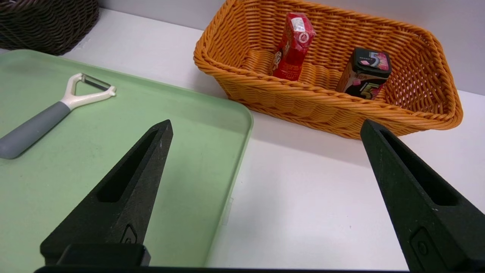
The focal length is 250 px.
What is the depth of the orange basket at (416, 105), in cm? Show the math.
True size ≈ 29.2 cm
Opposite edges: (198, 42), (458, 97)
Size in the image = √((458 - 198)² + (97 - 42)²) = 266 px
Depth = focal length × true size / size in the image = 250 × 29.2 / 266 = 27.4 cm
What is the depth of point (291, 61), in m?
0.309
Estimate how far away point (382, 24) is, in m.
0.349
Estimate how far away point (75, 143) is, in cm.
29.0
